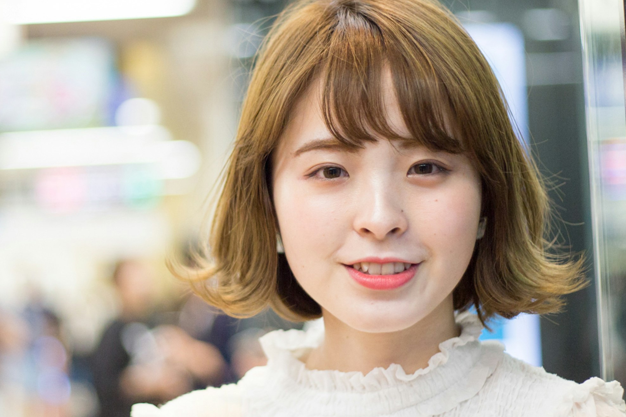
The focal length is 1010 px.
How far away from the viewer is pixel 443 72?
3.46 ft

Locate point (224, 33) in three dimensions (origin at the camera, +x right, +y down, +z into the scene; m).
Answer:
(-0.68, -1.34, 7.69)

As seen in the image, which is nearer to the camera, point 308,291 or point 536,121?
point 308,291

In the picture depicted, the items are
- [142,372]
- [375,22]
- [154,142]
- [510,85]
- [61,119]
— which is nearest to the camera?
[375,22]

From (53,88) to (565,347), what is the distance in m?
4.08

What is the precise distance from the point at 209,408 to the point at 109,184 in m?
11.7

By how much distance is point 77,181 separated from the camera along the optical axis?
1259 centimetres

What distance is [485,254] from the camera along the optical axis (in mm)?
1181

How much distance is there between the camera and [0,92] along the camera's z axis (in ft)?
20.1

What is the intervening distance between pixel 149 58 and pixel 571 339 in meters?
5.59

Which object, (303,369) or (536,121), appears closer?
(303,369)

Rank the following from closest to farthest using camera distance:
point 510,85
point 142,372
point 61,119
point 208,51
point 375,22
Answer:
point 375,22, point 510,85, point 142,372, point 61,119, point 208,51

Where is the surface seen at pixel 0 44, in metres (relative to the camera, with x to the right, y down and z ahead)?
(-1.22, -0.65, 3.86)

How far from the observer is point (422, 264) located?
3.49 ft

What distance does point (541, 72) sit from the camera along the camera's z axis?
3585 mm

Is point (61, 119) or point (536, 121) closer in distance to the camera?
point (536, 121)

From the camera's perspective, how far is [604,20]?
120 centimetres

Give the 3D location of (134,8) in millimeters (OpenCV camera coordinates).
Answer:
(-1311, -1468, 7317)

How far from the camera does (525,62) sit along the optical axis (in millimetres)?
3586

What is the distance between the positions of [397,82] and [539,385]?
1.17 feet

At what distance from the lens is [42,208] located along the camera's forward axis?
1316 cm

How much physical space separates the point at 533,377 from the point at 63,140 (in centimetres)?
866

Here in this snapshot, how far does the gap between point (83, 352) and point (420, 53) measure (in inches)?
482
